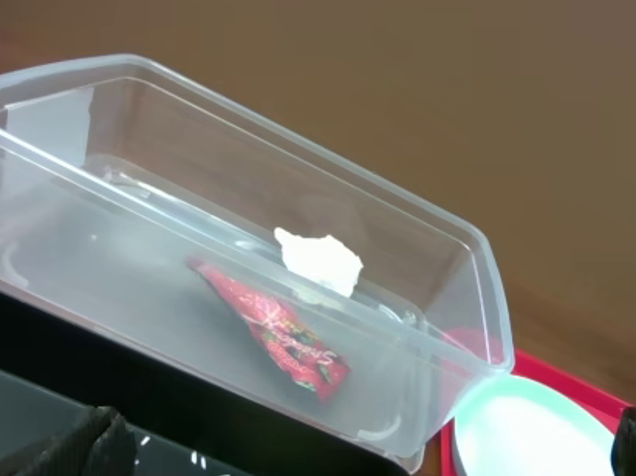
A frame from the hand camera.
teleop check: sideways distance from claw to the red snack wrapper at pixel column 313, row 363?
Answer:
Left by 0.034 m
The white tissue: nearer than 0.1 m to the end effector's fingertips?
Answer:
Nope
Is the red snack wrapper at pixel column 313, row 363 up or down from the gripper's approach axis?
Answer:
Down
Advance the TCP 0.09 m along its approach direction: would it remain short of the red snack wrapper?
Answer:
Yep
